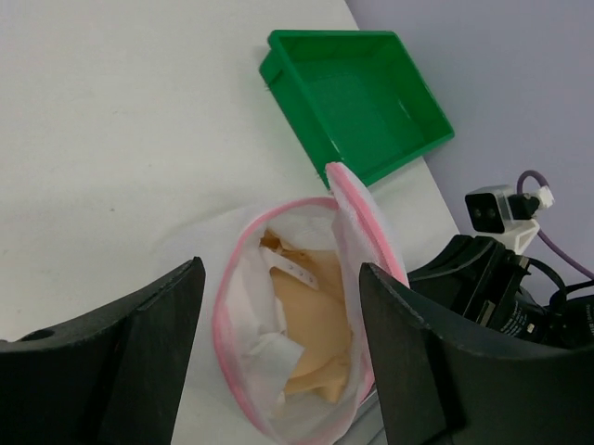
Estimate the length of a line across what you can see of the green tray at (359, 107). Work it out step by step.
Real size: about 24.2 cm
Edge pixels: (315, 30), (395, 168)
Size in the image = sqrt((395 - 315)^2 + (168 - 30)^2) = 160 px
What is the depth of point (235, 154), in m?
0.452
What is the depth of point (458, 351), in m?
0.061
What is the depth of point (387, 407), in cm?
10.8
